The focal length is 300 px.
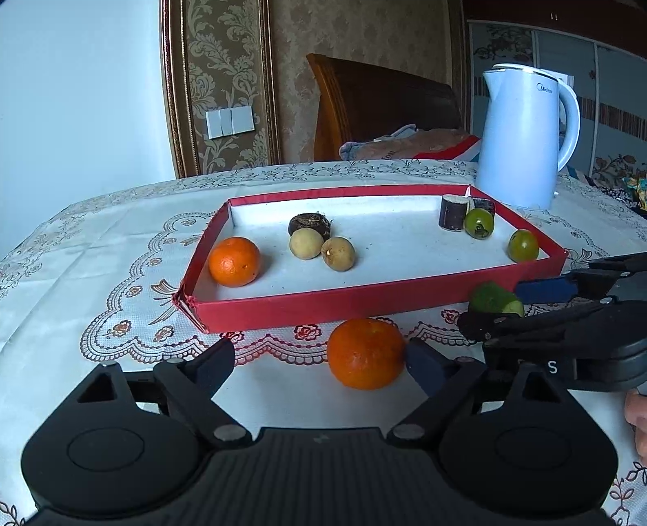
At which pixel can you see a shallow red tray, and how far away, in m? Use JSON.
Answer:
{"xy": [307, 302], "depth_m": 0.185}

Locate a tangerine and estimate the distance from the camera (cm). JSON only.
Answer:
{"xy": [234, 261], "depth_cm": 22.7}

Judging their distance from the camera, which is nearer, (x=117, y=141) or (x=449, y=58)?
(x=117, y=141)

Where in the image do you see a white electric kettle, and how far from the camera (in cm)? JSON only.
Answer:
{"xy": [523, 136], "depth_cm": 36.3}

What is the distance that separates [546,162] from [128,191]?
81.2cm

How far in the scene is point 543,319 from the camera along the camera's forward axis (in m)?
0.114

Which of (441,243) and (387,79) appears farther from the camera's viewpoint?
(387,79)

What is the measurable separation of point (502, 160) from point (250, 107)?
81.7 centimetres

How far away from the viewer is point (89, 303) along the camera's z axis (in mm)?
226

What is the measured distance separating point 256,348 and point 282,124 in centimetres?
109.3

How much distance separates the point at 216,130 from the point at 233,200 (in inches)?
25.75

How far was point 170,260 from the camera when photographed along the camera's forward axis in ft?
0.948

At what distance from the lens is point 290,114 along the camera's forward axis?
110.9 centimetres

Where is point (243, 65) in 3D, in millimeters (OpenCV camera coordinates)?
(-259, -650, 828)

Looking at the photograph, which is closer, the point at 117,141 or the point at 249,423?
the point at 249,423

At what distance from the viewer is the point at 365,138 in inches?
50.66

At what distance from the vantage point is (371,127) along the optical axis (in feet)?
4.308

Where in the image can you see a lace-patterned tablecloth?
(99, 251)

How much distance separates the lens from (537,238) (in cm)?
25.5

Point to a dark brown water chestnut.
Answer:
(310, 224)

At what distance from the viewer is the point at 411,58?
168.4 cm

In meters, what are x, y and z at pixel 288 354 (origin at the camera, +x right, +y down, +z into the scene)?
(-0.022, 0.057, 0.183)
